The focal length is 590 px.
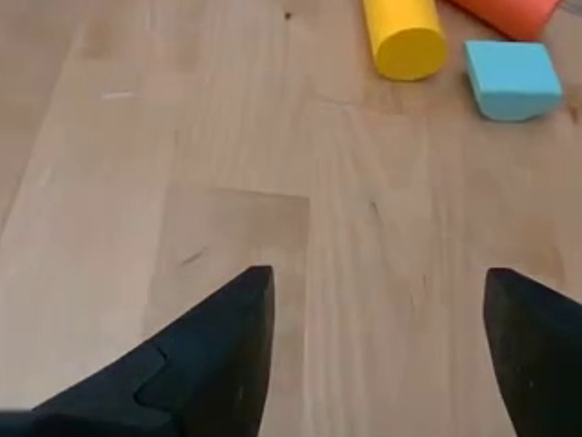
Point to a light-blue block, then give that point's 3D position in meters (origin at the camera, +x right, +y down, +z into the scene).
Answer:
(510, 75), at (0.087, -0.057, 0.227)

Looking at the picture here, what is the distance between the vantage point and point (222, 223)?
7.75 inches

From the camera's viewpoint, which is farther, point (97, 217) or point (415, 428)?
point (97, 217)

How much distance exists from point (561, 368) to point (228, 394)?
4.4cm

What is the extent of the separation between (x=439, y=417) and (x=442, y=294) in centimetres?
4.0

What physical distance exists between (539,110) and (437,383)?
122mm

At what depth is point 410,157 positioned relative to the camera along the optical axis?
222 millimetres

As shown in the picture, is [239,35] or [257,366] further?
[239,35]

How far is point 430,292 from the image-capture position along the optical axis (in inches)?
7.62

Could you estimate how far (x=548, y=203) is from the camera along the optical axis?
0.219 metres

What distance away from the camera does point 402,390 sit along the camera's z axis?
0.576 feet

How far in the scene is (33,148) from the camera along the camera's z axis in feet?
0.662

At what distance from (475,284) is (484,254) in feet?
0.044

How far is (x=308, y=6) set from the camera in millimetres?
257

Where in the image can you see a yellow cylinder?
[399,2]

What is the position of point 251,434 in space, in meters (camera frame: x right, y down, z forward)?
(-0.006, 0.031, 0.087)

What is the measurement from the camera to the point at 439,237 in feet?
0.673

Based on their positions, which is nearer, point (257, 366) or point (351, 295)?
point (257, 366)

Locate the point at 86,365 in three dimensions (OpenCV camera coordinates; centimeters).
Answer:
(-5.7, 4.1, 16.8)
